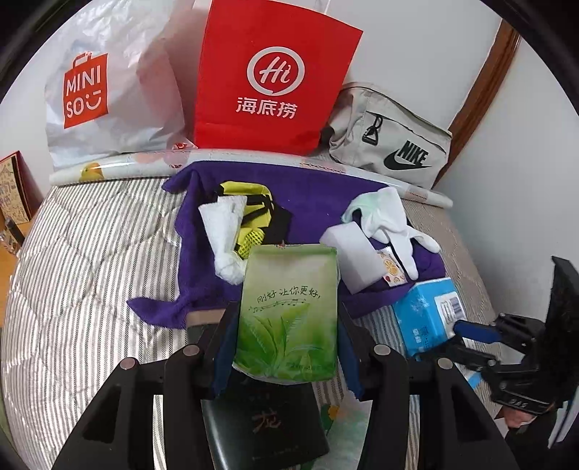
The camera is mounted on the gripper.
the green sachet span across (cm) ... 5
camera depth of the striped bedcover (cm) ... 20
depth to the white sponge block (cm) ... 24
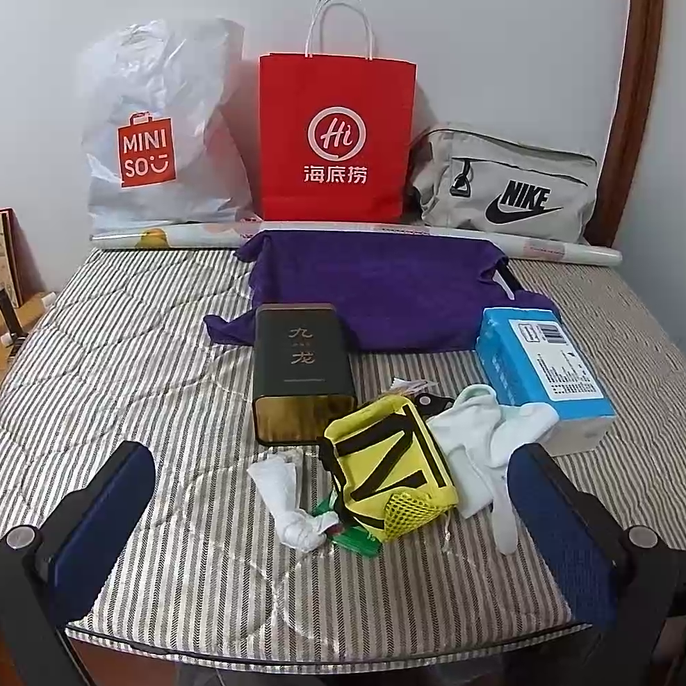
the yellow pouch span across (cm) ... 7
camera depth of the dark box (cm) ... 34
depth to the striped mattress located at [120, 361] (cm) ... 41
